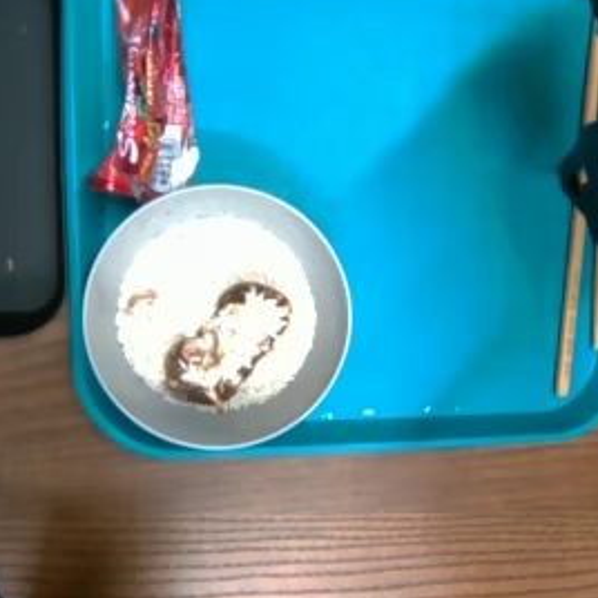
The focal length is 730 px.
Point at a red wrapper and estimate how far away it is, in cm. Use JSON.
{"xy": [152, 161], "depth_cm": 31.9}
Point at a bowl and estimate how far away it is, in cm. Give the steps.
Pixel: (197, 429)
Endpoints: (83, 317), (351, 317)
Span in pixels = 351 - 83 = 268 px
True span: about 12.4 cm
Depth = focal length * true span / span in pixels = 730 * 12.4 / 268 = 33.8 cm
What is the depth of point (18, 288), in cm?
34.9
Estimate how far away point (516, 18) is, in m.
0.39
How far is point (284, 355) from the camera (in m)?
0.35
